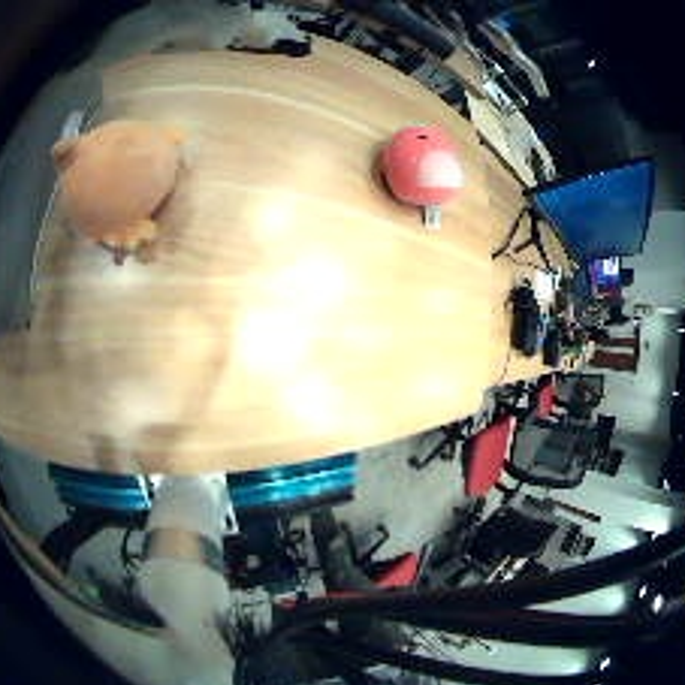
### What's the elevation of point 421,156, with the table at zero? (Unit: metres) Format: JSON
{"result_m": 0.077}

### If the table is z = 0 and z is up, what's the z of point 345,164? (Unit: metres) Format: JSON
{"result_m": 0.000}

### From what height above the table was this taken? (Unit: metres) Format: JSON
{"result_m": 0.252}

